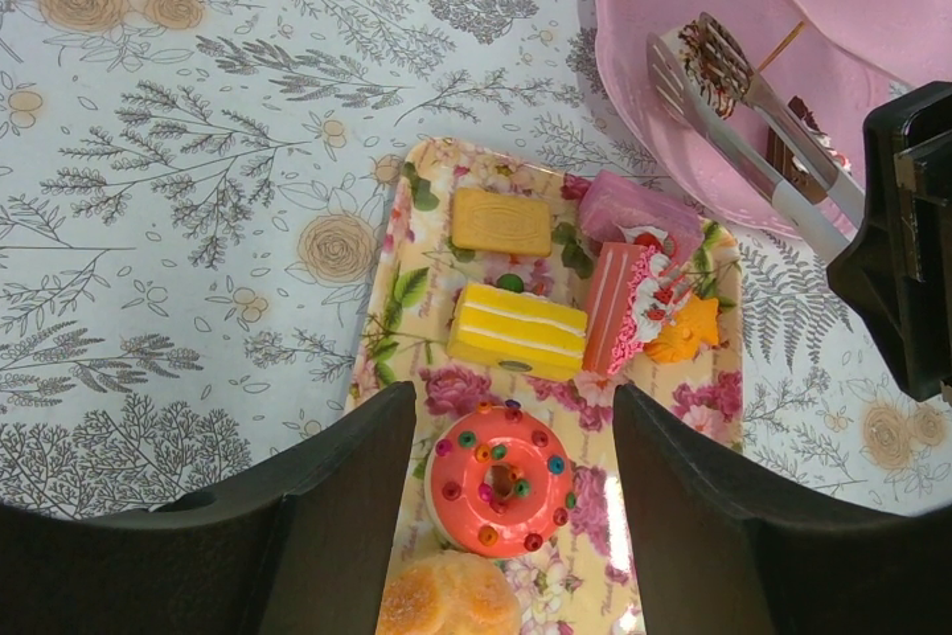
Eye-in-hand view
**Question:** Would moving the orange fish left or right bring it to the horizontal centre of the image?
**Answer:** left

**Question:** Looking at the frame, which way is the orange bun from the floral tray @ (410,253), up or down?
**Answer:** down

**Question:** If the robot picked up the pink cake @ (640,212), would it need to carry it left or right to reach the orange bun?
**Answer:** left

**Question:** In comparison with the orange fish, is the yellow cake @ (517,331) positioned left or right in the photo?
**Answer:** left

